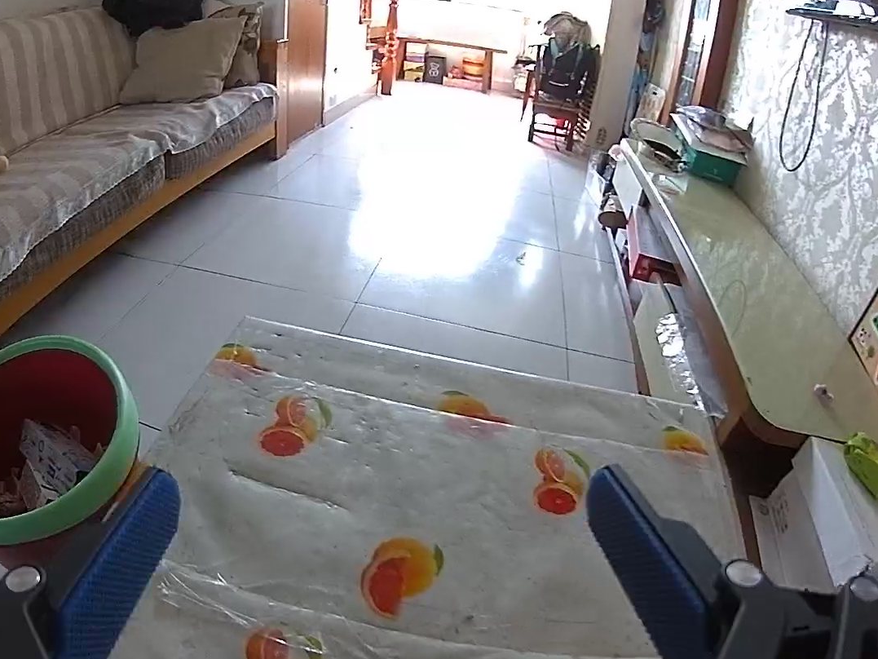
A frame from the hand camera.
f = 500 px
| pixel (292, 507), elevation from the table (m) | 0.000 |
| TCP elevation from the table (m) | 0.238 |
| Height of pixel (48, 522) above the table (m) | 0.028 |
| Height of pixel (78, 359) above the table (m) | 0.024 |
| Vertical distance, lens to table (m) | 0.345 |
